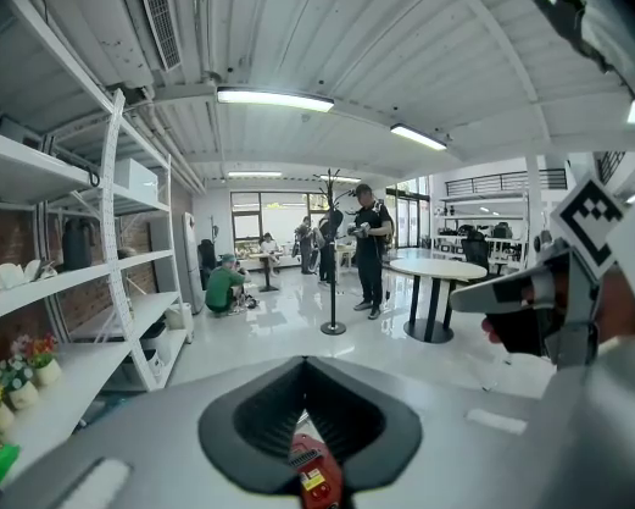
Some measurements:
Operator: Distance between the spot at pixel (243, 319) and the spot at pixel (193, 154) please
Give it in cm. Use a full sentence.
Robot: Measured in 3D, the distance from the spot at pixel (243, 319) to the spot at pixel (193, 154) is 330.5 centimetres.
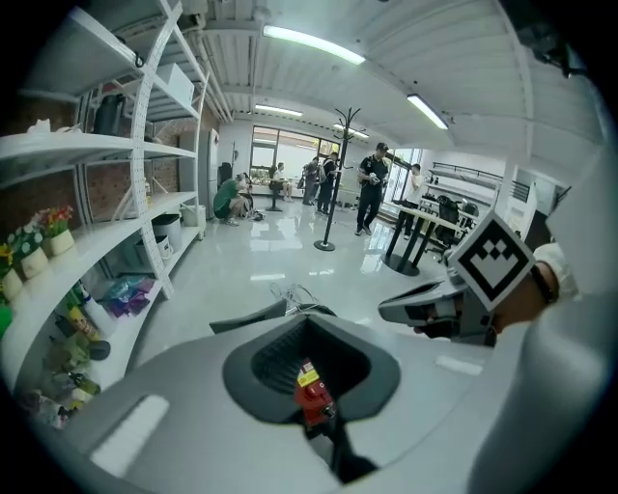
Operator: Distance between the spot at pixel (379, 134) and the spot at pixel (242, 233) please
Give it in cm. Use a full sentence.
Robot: Measured in 3D, the distance from the spot at pixel (379, 134) to the spot at pixel (242, 233) is 473.7 centimetres.
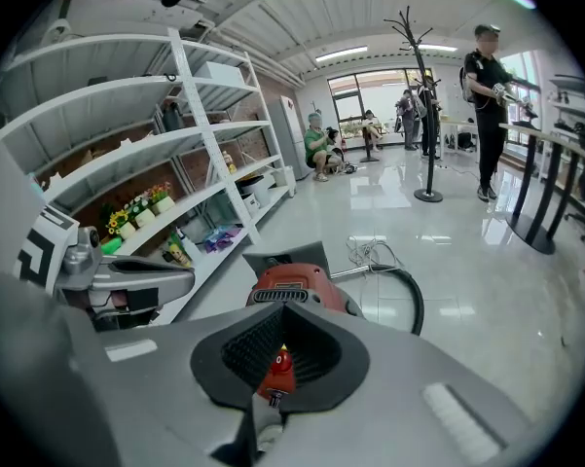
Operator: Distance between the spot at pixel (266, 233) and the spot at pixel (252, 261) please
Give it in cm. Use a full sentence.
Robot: Measured in 3D, the distance from the spot at pixel (266, 233) to the spot at pixel (252, 261) is 89.8 centimetres.
